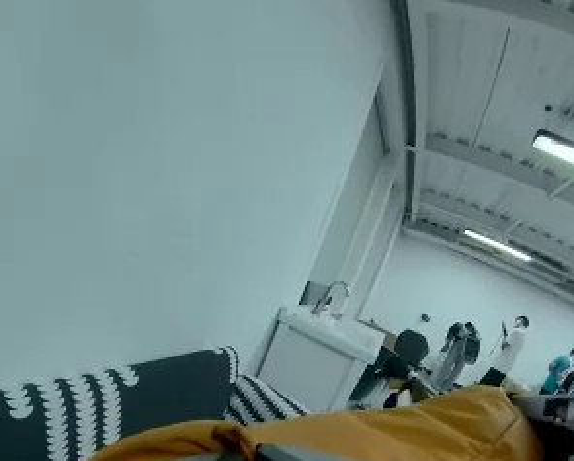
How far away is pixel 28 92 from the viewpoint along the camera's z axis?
33.1 cm

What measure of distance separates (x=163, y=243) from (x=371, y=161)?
252.6 cm

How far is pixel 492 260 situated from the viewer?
4.850 metres

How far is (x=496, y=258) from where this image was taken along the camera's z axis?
484.7 cm

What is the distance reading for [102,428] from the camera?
444mm

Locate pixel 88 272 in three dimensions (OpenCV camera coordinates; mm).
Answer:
(-371, 64, 479)

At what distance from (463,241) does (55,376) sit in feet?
18.932

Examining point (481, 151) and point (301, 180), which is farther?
point (481, 151)

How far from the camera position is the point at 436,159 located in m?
3.508

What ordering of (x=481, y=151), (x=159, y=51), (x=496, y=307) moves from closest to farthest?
(x=159, y=51) → (x=481, y=151) → (x=496, y=307)

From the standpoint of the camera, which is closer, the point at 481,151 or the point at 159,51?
the point at 159,51

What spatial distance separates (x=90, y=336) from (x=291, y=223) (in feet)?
2.937

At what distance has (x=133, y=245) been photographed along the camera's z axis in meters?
0.569

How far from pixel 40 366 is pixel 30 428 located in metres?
0.121

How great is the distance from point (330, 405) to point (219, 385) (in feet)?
2.108

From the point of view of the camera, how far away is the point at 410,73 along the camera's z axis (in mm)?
2285

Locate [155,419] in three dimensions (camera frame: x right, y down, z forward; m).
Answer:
(-0.325, 0.462, 0.585)

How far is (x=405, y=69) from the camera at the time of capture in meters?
2.267

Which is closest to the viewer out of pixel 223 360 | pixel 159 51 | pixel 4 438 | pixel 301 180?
pixel 4 438

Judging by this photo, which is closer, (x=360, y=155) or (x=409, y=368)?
(x=409, y=368)

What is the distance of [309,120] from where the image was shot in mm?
1131

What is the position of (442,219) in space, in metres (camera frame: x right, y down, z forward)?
(2.601, -0.261, 4.912)

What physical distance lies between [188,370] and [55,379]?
0.395 meters
